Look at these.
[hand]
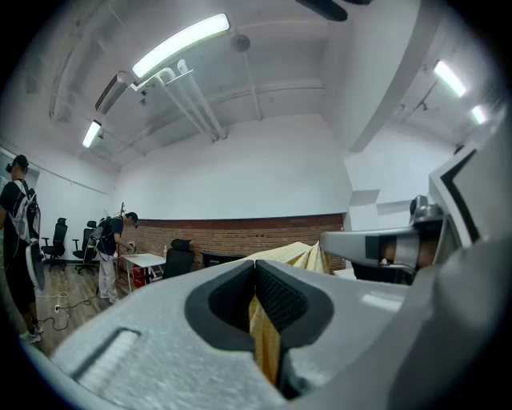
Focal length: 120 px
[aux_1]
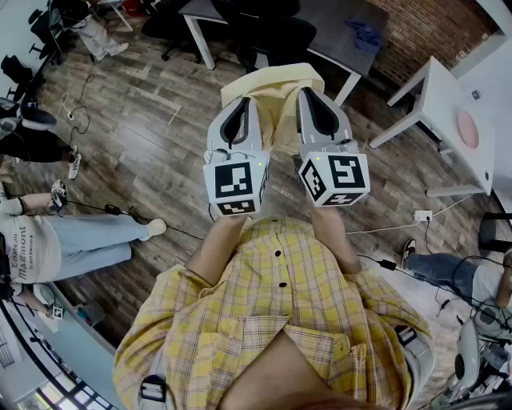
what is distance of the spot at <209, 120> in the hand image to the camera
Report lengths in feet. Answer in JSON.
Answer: {"value_ft": 5.6}
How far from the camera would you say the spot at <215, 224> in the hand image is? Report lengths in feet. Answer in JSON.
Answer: {"value_ft": 5.5}
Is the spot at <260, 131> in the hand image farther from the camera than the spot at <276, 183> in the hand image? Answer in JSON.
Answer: {"value": true}
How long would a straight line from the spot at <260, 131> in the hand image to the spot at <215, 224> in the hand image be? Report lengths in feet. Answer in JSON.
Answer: {"value_ft": 5.2}
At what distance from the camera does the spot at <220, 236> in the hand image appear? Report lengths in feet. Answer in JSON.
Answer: {"value_ft": 5.4}
